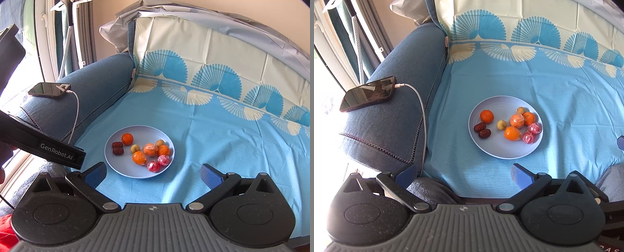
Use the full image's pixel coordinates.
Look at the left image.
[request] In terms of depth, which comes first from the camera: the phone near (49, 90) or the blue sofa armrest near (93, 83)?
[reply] Of the phone near (49, 90) and the blue sofa armrest near (93, 83), the one in front from the camera's view is the phone.
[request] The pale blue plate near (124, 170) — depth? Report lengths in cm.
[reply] The pale blue plate near (124, 170) has a depth from the camera of 36.0 cm.
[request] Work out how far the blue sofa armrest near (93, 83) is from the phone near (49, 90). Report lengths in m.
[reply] The 3D distance between the blue sofa armrest near (93, 83) and the phone near (49, 90) comes to 0.170 m.
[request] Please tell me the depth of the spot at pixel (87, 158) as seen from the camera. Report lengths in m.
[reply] Relative to the camera, the spot at pixel (87, 158) sits at a depth of 0.378 m.
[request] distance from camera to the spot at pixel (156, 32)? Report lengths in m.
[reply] The spot at pixel (156, 32) is at a depth of 0.625 m.
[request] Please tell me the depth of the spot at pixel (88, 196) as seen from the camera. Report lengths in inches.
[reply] The camera sees the spot at pixel (88, 196) at a depth of 2.4 in.
